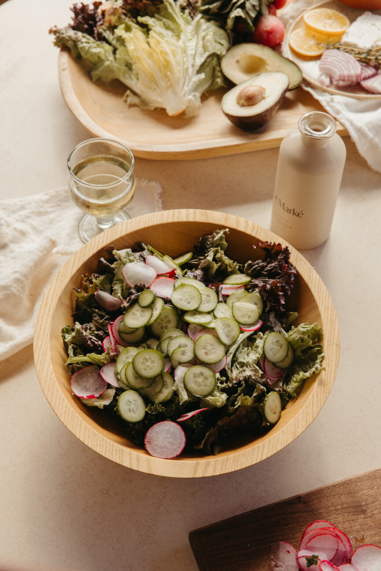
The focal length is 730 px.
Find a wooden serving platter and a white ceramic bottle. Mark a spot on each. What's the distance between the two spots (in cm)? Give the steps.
Wooden serving platter: at (165, 127), depth ≈ 91.8 cm
White ceramic bottle: at (308, 181), depth ≈ 72.7 cm
Offset in the image plane ≈ 17.7 cm
Depth offset = 91.8 - 72.7 = 19.1 cm
Total distance = sqrt(offset in the image plane^2 + depth offset^2) = sqrt(17.7^2 + 19.1^2) = 26.0 cm
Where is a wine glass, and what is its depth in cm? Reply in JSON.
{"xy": [100, 184], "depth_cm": 82.0}
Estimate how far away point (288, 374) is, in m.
0.675
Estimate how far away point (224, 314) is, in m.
0.681
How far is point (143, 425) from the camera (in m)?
0.639
